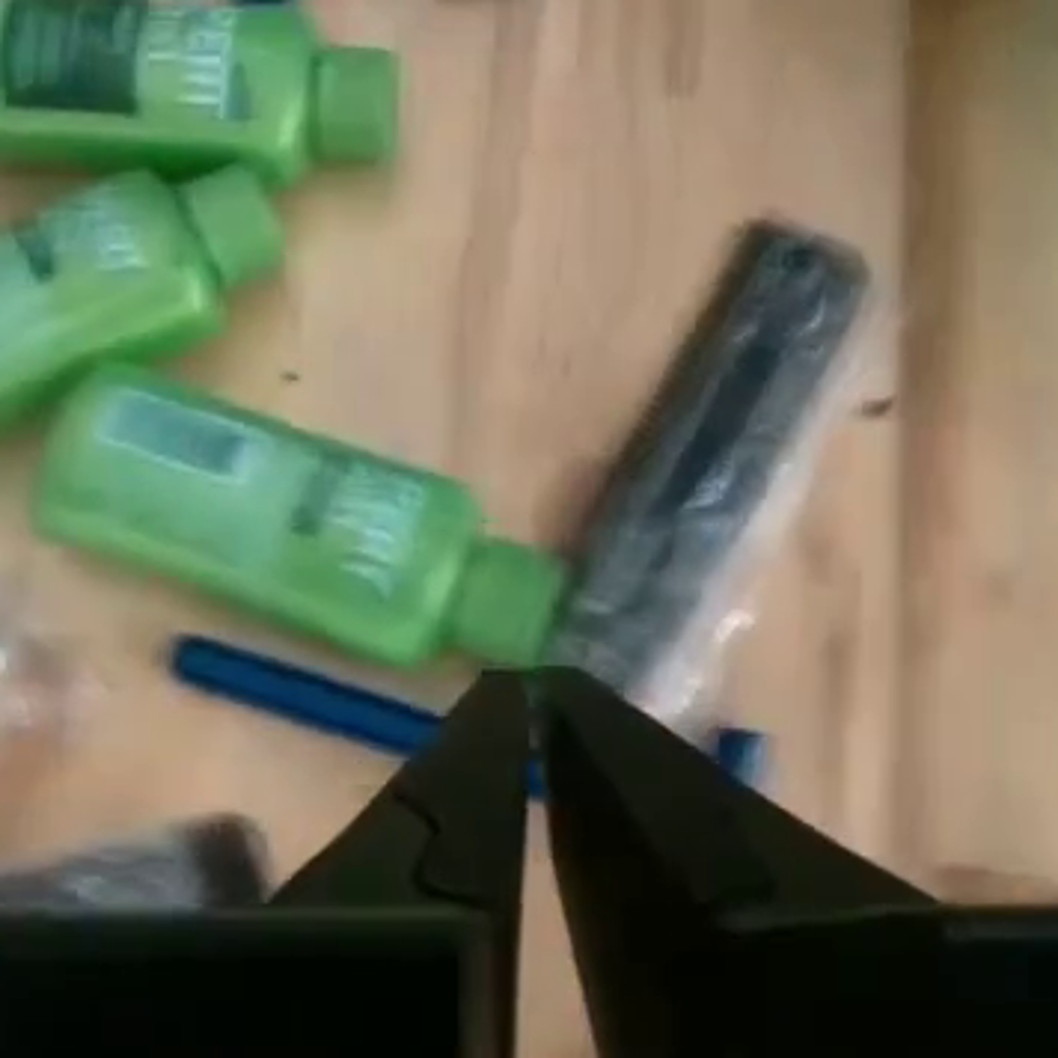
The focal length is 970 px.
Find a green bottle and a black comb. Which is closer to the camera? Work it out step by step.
Green bottle: pixel (286, 521), depth ~ 17.4 cm
Black comb: pixel (702, 447), depth ~ 20.4 cm
Comparison: 17.4 < 20.4
Closer: green bottle
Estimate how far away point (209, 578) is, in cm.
17.7
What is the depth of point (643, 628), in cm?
19.4
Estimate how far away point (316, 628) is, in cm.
17.5
